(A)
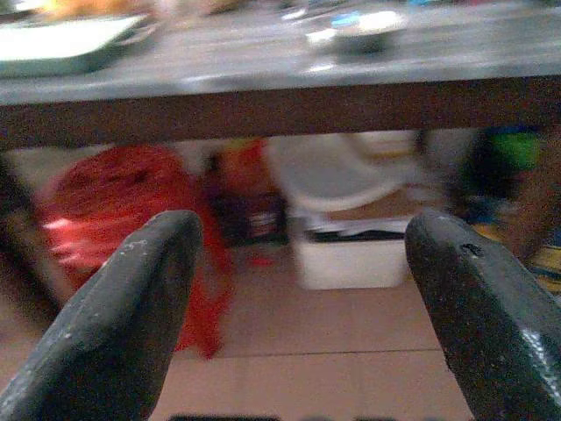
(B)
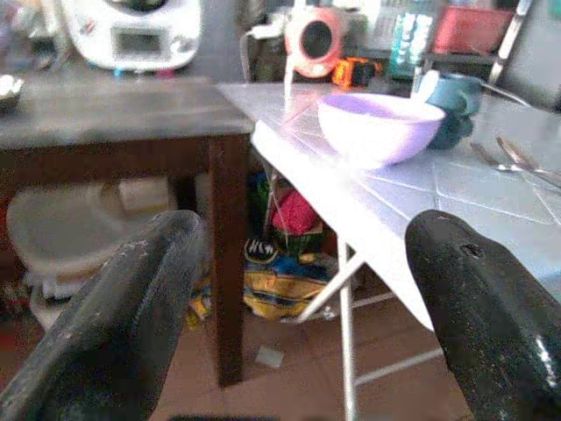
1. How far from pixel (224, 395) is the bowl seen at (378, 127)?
31.2 inches
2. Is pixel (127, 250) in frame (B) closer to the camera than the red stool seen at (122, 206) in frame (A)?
yes
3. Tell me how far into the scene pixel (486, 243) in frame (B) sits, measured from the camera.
3.1 inches
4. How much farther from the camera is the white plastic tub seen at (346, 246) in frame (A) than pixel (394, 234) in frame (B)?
23.3 inches
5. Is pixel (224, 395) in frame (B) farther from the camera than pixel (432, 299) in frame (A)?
yes
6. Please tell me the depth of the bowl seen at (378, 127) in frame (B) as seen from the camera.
13.9 inches
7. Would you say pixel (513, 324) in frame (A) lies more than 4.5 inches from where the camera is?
no
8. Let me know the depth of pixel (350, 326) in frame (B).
30.6 inches
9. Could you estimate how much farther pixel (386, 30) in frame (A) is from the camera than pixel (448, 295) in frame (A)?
14.7 inches
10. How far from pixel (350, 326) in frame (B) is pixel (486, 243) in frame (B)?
29.5 inches
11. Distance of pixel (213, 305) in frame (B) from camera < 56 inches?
yes
